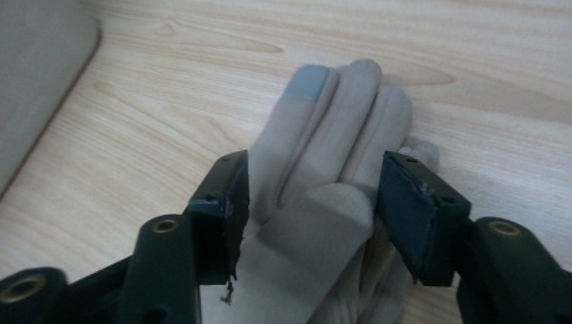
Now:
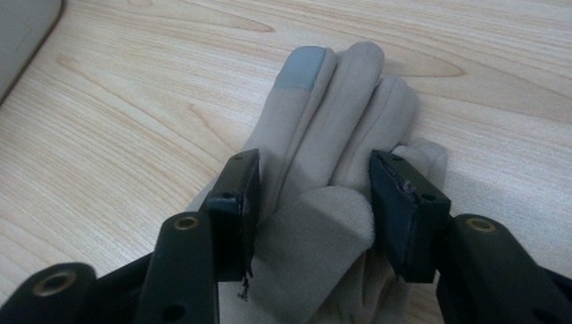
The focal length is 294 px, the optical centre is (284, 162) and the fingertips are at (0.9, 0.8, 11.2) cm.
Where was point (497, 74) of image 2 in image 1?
[484, 80]
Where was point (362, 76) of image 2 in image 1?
[362, 89]
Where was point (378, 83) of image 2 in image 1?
[377, 93]
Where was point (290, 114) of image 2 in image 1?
[296, 122]
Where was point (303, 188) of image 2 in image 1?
[312, 185]
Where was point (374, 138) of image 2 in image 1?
[376, 141]
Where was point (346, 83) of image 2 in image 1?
[347, 95]
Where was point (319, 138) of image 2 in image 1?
[324, 142]
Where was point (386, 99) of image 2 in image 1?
[384, 106]
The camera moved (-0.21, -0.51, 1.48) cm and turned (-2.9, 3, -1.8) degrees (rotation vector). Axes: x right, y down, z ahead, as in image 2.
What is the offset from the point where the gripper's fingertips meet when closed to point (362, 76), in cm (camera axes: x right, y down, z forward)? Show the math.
In image 1: (362, 89)
Lens distortion: small
Corrected for the turn = (362, 89) rotated by (2.9, -3, 1.8) degrees = (349, 76)
Shift in x = 349 - 362 = -13 px
Pixels from centre = 349 - 284 = 65 px
Depth = (focal length × move right - pixels from centre × move ahead) / shift = (294 × (-0.21) - 65 × 1.48) / (-13) = (-61.74 - 96.2) / (-13) = -157.94 / (-13) = 12.1 cm
Right of the camera = (x - centre x) × depth / focal length = (362 - 284) × 12.1 / 294 = 3.2 cm
Down from the camera = (y - centre y) × depth / focal length = (76 - 162) × 12.1 / 294 = -3.5 cm
Offset = (right, down, depth) - fingertips = (3.2, -3.5, 12.1) - (0.9, 0.8, 11.2) = (2.3, -4.3, 0.9) cm
Would the fingertips close on that exact spot? no
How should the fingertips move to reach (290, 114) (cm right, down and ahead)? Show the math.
In image 1: (296, 122)
Lens distortion: small
Corrected for the turn = (296, 122) rotated by (2.9, -3, 1.8) degrees = (282, 107)
Shift in x = 282 - 290 = -8 px, too small to triangulate
Depth ≈ 11.0 cm
Right of the camera = (x - centre x) × depth / focal length = (290 - 284) × 11.0 / 294 = 0.2 cm
Down from the camera = (y - centre y) × depth / focal length = (114 - 162) × 11.0 / 294 = -1.8 cm
Offset = (right, down, depth) - fingertips = (0.2, -1.8, 11.0) - (0.9, 0.8, 11.2) = (-0.7, -2.6, -0.2) cm
Would the fingertips close on that exact spot? no
